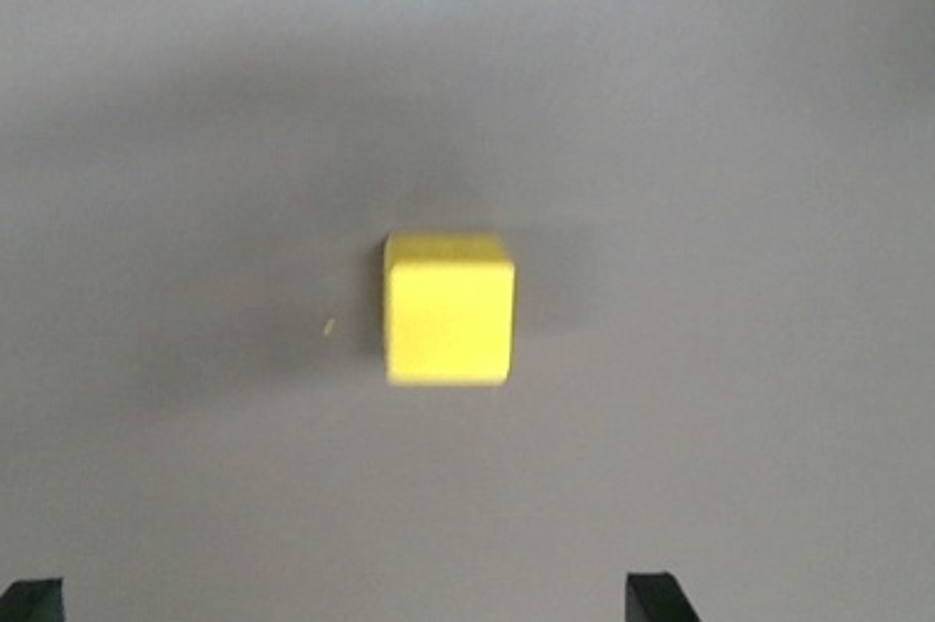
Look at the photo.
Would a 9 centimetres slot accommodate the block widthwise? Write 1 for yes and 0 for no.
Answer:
1
